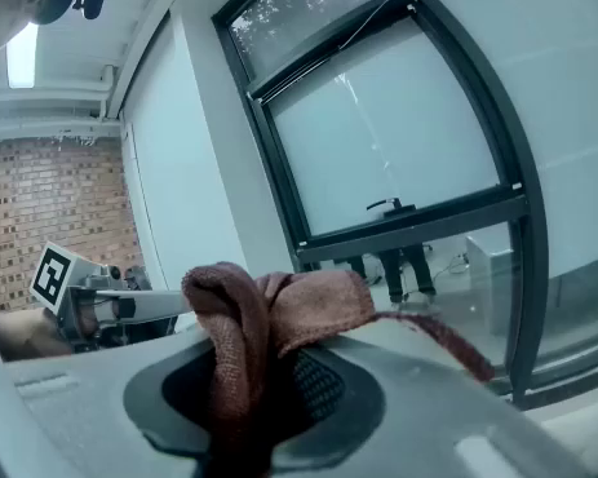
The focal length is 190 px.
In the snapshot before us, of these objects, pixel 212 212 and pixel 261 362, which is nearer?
pixel 261 362

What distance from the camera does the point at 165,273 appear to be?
3.691 feet

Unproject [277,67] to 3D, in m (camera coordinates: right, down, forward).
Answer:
(-0.066, -0.780, 0.708)

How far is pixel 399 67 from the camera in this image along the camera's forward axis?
0.589 metres

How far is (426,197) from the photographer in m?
0.681

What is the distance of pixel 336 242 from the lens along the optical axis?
833 mm

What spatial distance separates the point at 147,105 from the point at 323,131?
3.806ft

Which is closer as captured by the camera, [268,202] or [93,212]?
[268,202]

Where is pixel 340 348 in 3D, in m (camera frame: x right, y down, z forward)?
(0.019, 0.047, 0.081)

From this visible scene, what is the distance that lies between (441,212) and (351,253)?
36.1 cm

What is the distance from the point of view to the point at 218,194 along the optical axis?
0.671 meters

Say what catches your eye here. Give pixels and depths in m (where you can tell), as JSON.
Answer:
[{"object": "handle", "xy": [391, 206], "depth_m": 0.730}, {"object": "cloth", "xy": [264, 314]}]

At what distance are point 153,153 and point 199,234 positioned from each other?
69.1 cm

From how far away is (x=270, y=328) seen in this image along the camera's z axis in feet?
0.287

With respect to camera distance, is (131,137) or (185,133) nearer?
(185,133)

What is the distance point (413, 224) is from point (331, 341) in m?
0.715

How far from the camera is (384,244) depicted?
2.412ft

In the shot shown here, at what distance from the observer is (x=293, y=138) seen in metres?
0.873
